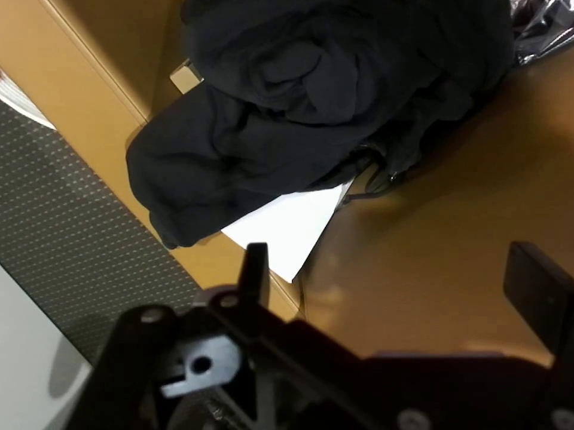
(1) Am I right that the bunched black garment at pixel column 305, row 120 is closer to the camera than the surface at column 528, row 286, or not?
A) No
B) Yes
Solution: A
(2) From the camera's viewpoint, is the surface at column 333, row 199 closer in than the sofa at pixel column 431, row 286?
A) No
B) Yes
Solution: A
(3) between the surface at column 2, row 393 and the surface at column 436, row 407 which is further from camera
A) the surface at column 436, row 407
B) the surface at column 2, row 393
Solution: B
(4) How far does the camera sit from the surface at column 55, row 160?
A) 178.6 inches
B) 51.4 inches
C) 95.8 inches
Solution: B
